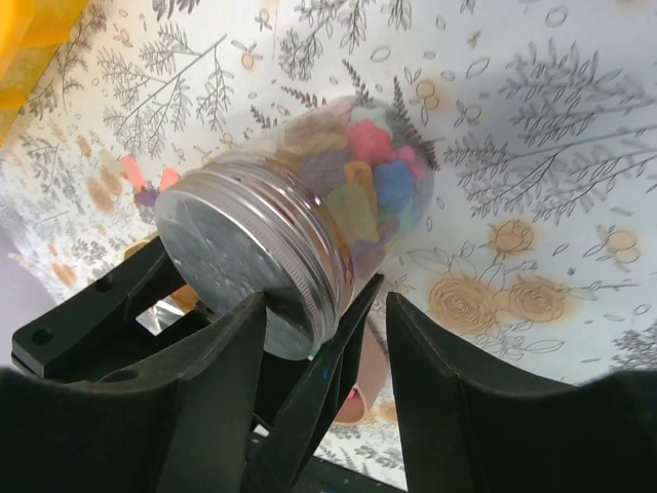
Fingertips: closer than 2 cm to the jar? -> No
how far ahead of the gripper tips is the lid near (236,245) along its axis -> Around 0.5 cm
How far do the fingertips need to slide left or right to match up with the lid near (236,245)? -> Left 2.9 cm
